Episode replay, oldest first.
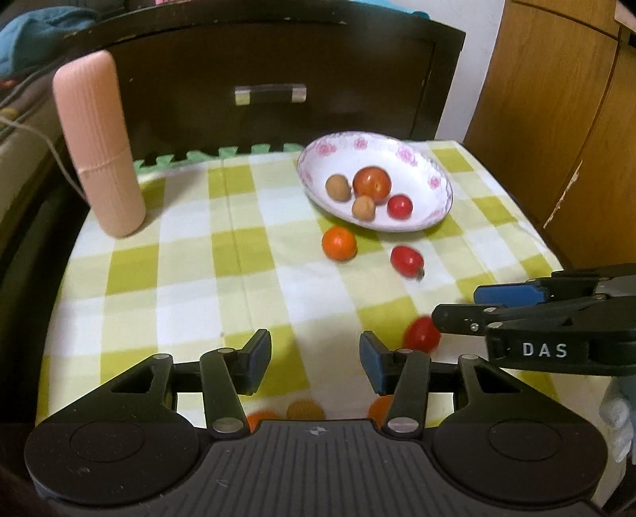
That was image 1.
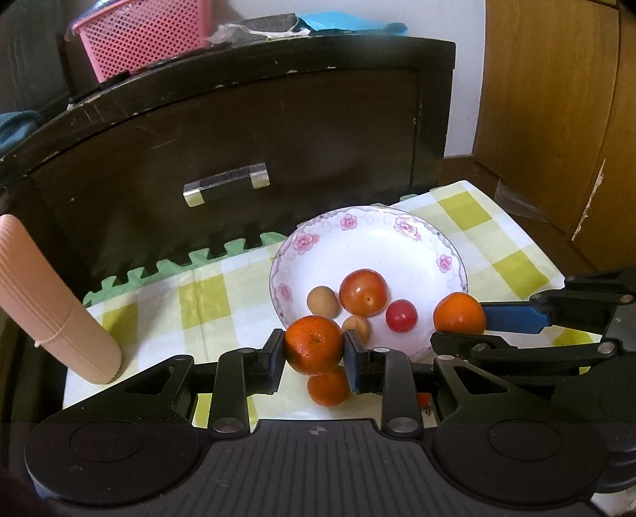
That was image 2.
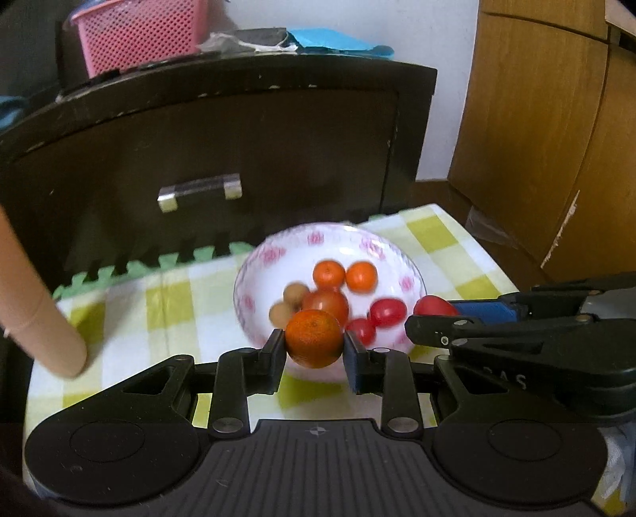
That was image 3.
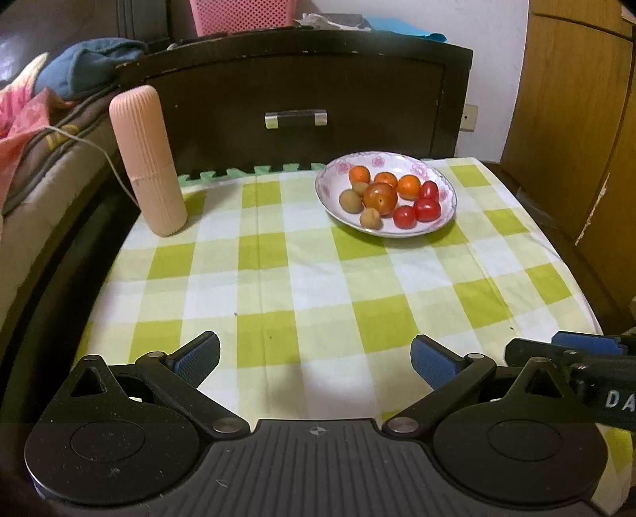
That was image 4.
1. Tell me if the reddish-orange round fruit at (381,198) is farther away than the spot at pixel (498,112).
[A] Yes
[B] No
B
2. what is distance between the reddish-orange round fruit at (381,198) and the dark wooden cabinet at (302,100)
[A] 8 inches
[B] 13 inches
A
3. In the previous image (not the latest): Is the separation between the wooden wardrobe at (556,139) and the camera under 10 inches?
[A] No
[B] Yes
A
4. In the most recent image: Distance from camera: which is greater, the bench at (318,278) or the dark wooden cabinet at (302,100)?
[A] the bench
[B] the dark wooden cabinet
B
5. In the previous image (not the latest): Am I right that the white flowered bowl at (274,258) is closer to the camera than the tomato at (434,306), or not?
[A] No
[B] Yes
A
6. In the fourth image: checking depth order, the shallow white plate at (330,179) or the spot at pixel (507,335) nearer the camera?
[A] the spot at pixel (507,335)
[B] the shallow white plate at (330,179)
A
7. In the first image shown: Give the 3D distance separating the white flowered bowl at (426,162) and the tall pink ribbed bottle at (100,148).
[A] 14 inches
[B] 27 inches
A
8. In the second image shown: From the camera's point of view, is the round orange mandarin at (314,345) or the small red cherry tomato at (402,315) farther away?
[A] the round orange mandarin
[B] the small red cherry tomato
B
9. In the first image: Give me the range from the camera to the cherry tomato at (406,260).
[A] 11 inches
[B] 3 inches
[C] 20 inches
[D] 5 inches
A
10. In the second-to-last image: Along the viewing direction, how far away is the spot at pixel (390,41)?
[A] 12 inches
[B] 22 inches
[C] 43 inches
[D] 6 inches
B
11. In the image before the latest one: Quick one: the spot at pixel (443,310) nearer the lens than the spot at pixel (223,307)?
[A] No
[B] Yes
B
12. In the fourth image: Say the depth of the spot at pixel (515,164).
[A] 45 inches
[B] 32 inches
B
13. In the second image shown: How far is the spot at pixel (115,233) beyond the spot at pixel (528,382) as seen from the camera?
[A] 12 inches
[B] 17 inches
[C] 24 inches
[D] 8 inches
D
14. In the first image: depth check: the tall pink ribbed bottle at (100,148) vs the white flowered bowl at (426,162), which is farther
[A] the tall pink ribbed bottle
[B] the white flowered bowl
B
